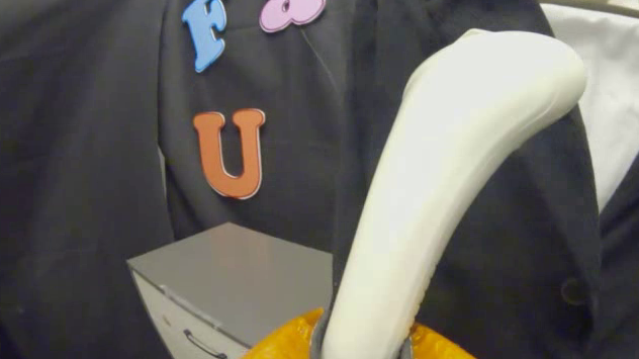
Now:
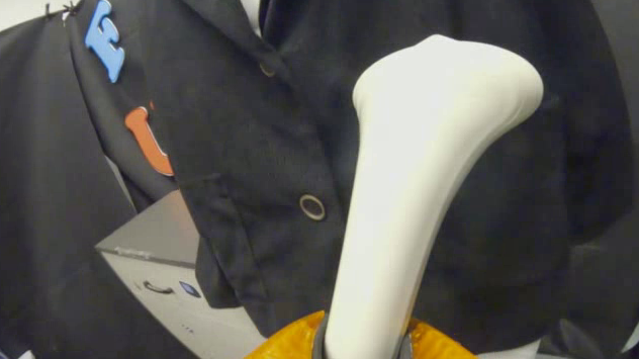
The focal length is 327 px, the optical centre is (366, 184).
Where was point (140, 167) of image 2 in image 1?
[190, 173]
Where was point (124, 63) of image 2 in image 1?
[220, 57]
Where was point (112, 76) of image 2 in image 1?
[199, 65]
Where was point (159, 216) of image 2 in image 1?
[220, 263]
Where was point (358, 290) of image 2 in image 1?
moved
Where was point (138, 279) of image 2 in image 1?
[171, 320]
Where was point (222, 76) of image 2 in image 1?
[533, 265]
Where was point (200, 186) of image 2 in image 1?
hidden
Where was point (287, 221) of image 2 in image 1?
out of view
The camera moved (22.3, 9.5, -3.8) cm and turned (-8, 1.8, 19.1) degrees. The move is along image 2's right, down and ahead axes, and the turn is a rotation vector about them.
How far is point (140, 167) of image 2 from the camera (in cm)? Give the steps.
Match in image 1: (190, 173)
Lens distortion: too large to triangulate
Depth by eye ≈ 98.2 cm
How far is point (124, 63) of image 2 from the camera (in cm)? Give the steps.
Match in image 1: (220, 57)
Lens distortion: too large to triangulate
Depth by eye ≈ 79.5 cm
